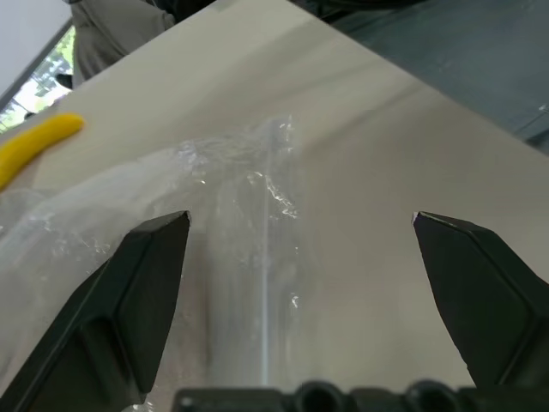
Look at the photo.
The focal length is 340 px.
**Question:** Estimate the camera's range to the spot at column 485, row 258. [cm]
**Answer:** 7.0 centimeters

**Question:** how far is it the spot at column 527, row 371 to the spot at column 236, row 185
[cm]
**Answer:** 15.1 centimeters

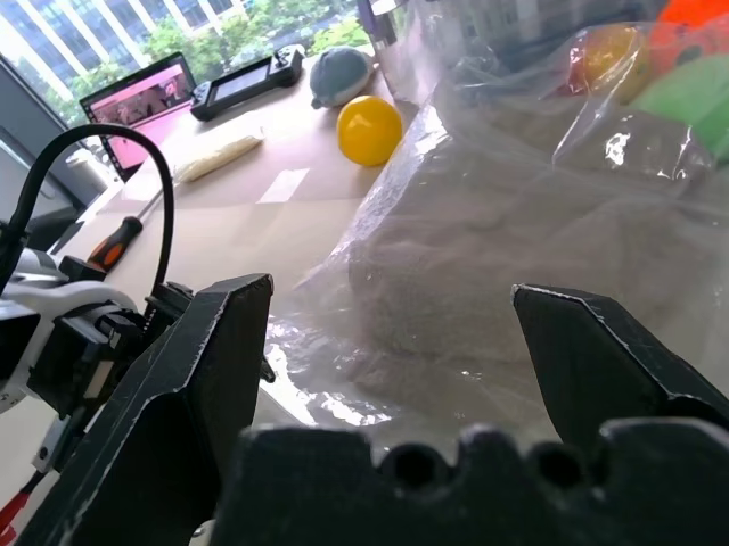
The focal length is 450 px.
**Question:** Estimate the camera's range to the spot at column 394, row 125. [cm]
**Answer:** 41.9 centimeters

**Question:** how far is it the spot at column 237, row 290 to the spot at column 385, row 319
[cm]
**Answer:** 17.3 centimeters

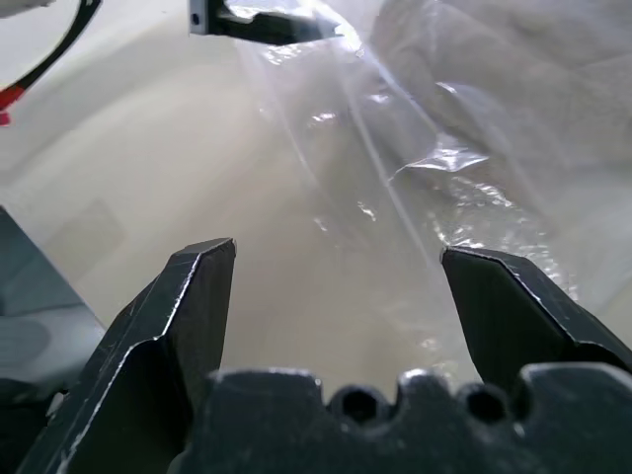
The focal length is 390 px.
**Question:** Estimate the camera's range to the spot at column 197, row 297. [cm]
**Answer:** 7.0 centimeters

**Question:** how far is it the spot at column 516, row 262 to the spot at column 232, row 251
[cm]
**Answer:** 6.5 centimeters

